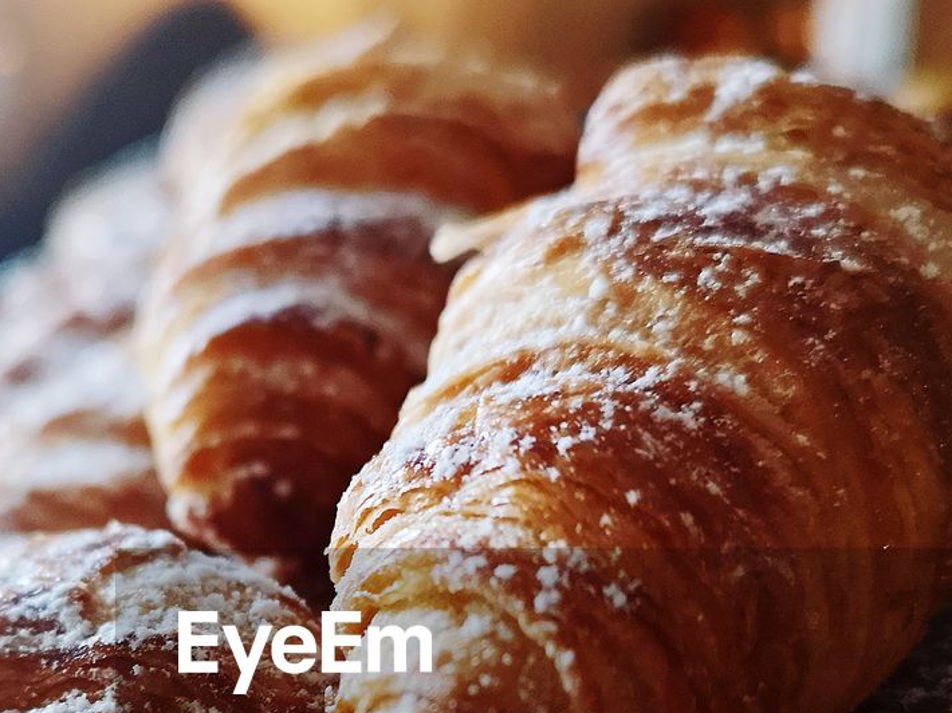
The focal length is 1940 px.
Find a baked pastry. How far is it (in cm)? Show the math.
Location: (319, 270)
Edge pixels: (185, 532), (432, 48)
Size in pixels = √((432 - 185)² + (532 - 48)²) = 543 px
Actual size ≈ 9.5 cm
Depth = focal length · actual size / size in pixels = 1940 · 9.5 / 543 = 33.9 cm
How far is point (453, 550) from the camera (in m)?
0.22
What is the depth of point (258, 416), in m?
0.32
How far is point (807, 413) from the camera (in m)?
0.23
